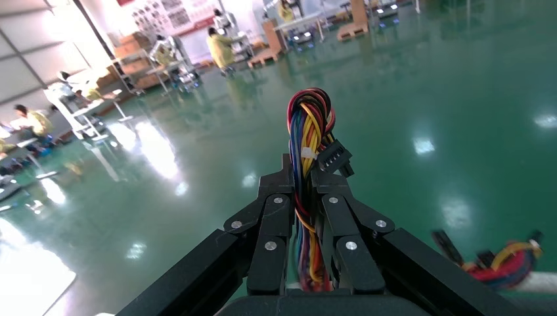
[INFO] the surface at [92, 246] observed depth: 96.3 inches
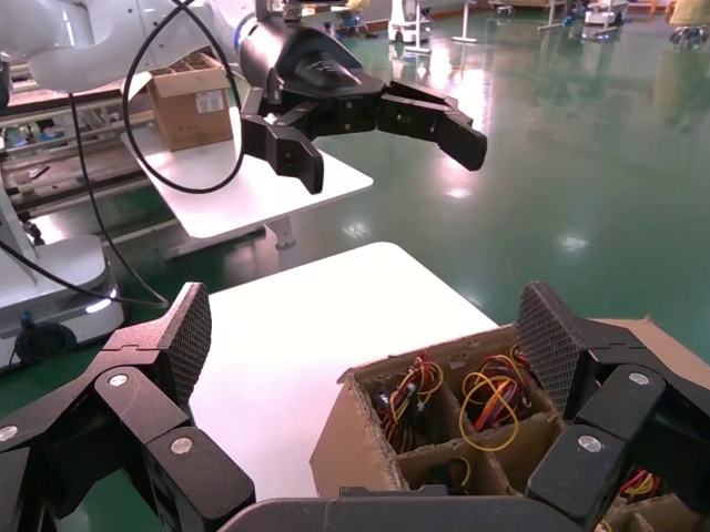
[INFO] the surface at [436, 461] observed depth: 16.5 inches
